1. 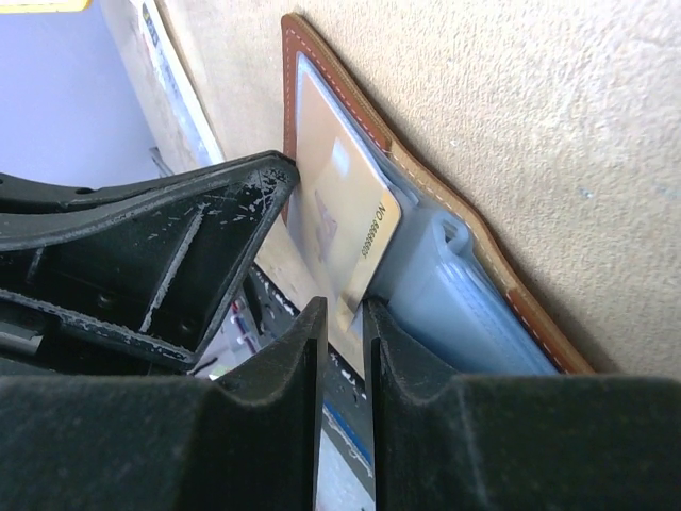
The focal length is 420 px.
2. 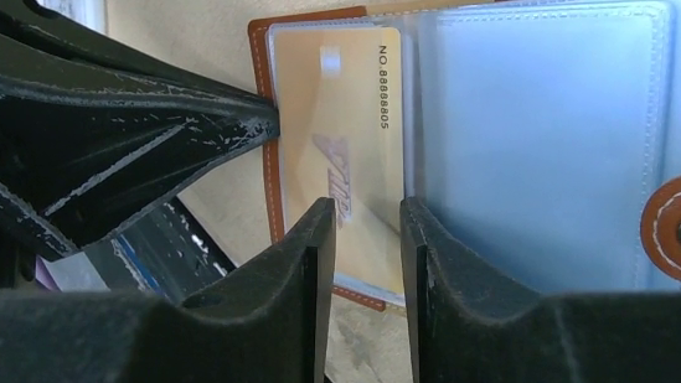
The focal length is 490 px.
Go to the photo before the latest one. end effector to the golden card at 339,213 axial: 1.6 cm.
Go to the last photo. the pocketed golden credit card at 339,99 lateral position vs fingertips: Left by 0.9 cm.
